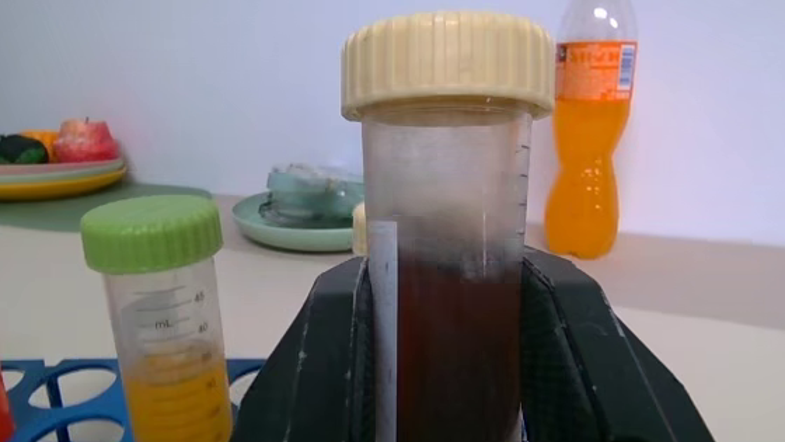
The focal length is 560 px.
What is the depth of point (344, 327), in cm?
7.3
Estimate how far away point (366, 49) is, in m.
0.078
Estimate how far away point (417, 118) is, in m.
0.078
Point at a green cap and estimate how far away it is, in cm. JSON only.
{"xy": [145, 235], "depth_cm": 13.0}
